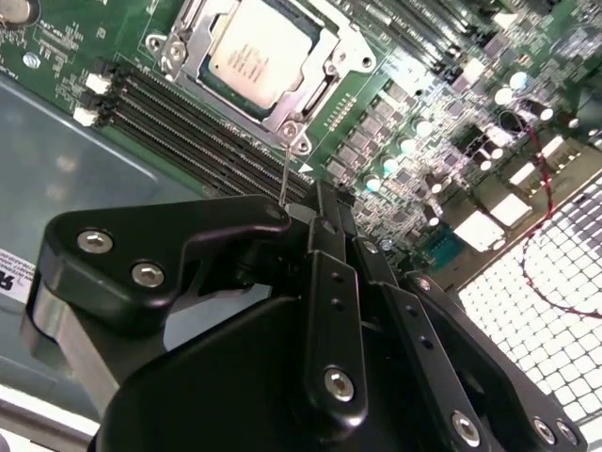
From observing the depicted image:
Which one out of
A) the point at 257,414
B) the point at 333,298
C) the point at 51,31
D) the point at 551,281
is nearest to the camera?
the point at 257,414

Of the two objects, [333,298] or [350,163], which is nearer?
[333,298]

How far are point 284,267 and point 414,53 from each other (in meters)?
0.136

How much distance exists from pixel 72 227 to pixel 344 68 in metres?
0.157

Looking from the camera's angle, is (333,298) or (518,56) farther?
(518,56)

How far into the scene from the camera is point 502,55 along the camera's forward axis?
184mm

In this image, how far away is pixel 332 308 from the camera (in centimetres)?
8.2

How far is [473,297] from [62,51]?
25.7cm

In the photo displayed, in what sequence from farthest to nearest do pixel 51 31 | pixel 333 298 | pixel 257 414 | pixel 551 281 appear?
1. pixel 51 31
2. pixel 551 281
3. pixel 333 298
4. pixel 257 414

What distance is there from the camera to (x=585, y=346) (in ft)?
0.467

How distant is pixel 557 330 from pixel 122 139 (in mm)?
239

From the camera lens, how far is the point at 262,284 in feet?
0.371

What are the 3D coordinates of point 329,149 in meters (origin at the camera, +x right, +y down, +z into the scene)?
(0.017, -0.043, 0.214)

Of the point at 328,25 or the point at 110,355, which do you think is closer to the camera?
the point at 110,355

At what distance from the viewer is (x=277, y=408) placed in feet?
0.206

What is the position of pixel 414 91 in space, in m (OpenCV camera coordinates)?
(0.060, -0.070, 0.195)

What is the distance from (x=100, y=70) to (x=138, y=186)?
6.2 centimetres

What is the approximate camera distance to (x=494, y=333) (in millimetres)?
179

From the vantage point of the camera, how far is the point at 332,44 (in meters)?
0.180

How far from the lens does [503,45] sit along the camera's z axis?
0.558 feet

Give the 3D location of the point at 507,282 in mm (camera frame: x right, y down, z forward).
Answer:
(106, 30, 188)

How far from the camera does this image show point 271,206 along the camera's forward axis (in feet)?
0.372

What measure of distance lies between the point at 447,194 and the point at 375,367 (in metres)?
0.167
